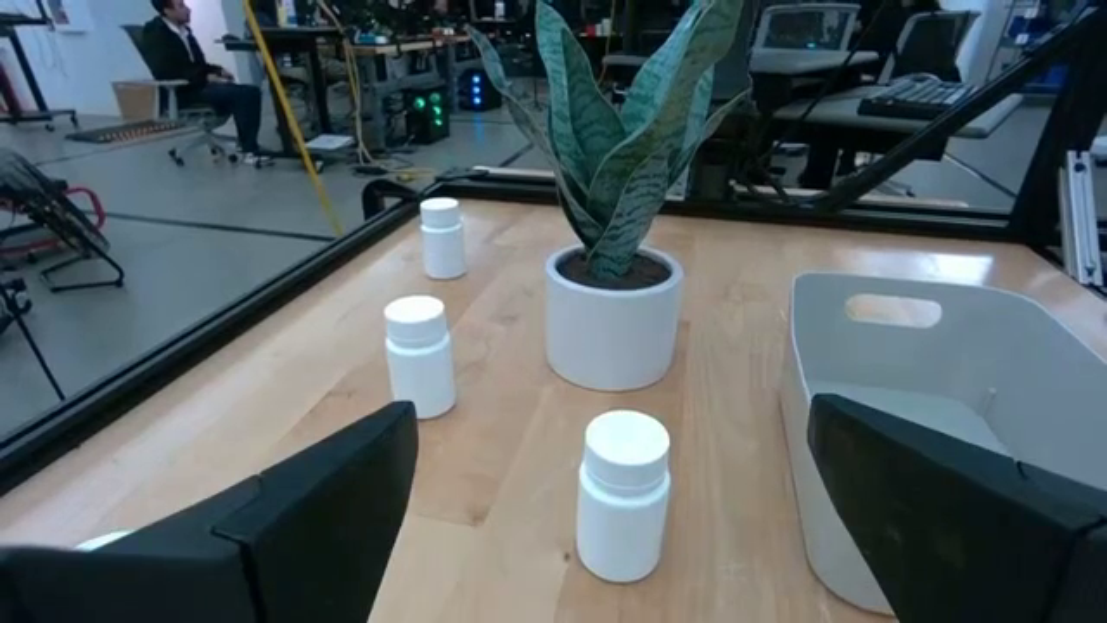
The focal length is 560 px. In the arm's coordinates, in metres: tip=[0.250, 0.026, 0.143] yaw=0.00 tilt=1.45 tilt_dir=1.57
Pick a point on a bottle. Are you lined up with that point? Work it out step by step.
Bottle: pixel (625, 466)
Spot straight below the gripper: below the image
Offset right in the image ~ 0.018 m
Offset up in the image ~ 0.086 m
Image right, in the arm's axes = (cos(yaw), sin(yaw)) = (cos(0.00), sin(0.00)) = (1.000, 0.000)
Image up, in the arm's axes = (-sin(yaw), cos(yaw)) = (0.000, 1.000)
Move = offset right * image right + offset up * image up = 0.018 * (1.000, 0.000) + 0.086 * (0.000, 1.000) = (0.018, 0.086) m
New position = tip + move = (0.250, 0.026) + (0.018, 0.086) = (0.268, 0.112) m
Distance to move = sqrt(0.018**2 + 0.086**2) = 0.088 m
Lined up (within 0.02 m)? 0.088 >= 0.02, so no
